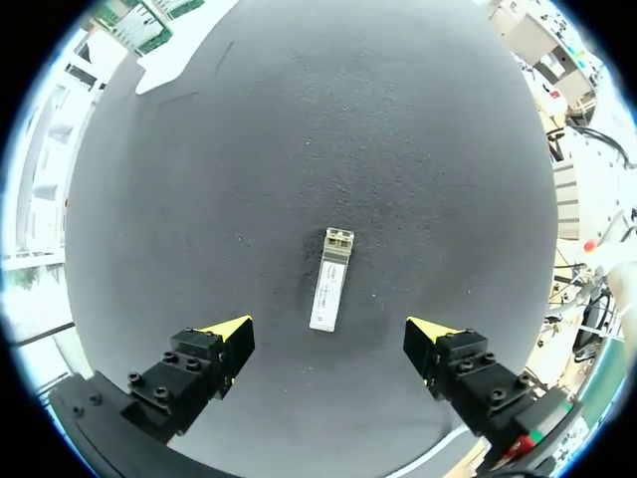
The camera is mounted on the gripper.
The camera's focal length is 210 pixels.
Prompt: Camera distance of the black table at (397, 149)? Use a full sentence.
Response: Along the camera's viewing axis, the black table at (397, 149) is 10.8 cm out.

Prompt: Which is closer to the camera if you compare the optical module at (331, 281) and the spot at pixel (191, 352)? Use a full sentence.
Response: Checking the optical module at (331, 281) against the spot at pixel (191, 352), the one with less depth is the spot at pixel (191, 352).

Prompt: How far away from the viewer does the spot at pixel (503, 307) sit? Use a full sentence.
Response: Judging by eye, the spot at pixel (503, 307) is 10.5 cm from the camera.

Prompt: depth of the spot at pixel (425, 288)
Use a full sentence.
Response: The spot at pixel (425, 288) lies at roughly 10.7 cm from the camera.

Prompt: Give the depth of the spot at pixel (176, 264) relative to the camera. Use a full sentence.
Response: In this image, the depth of the spot at pixel (176, 264) is roughly 11.3 cm.

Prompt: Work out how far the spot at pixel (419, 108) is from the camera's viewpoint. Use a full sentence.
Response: Relative to the camera, the spot at pixel (419, 108) sits at a depth of 10.6 cm.

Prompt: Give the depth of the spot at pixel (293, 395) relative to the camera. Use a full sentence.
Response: The spot at pixel (293, 395) has a depth from the camera of 11.1 cm.

